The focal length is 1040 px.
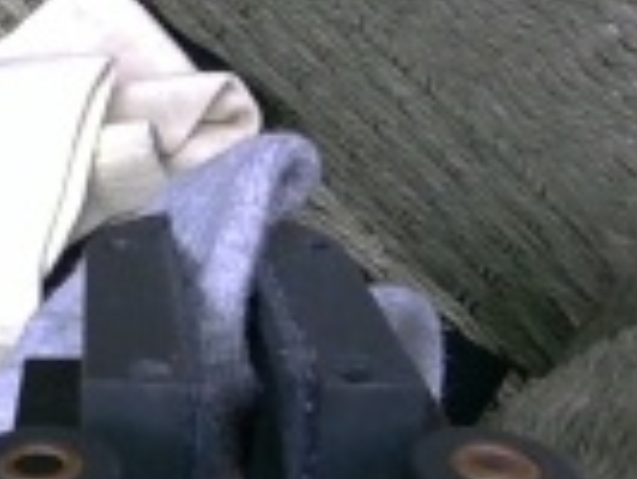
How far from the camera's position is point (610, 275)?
0.319m

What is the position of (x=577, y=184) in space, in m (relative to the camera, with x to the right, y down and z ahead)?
(0.068, -0.015, 0.300)

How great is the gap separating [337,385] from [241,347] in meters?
0.028

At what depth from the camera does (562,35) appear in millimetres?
246

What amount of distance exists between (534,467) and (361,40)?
0.837ft

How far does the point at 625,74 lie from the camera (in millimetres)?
240

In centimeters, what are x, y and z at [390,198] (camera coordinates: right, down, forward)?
(2.0, -1.2, 31.6)

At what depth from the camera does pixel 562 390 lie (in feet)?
0.932

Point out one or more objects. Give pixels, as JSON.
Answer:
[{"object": "grey sock", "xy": [241, 203]}]

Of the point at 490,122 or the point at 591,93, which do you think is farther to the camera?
the point at 490,122

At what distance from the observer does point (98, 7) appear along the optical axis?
0.296m

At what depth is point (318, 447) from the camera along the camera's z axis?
0.269 feet

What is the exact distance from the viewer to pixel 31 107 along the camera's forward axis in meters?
0.263

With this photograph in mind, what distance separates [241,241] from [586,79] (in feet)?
0.501

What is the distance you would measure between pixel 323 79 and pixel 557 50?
0.279 feet

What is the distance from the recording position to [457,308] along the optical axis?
1.030 ft

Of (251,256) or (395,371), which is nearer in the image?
(395,371)

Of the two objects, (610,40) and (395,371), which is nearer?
(395,371)
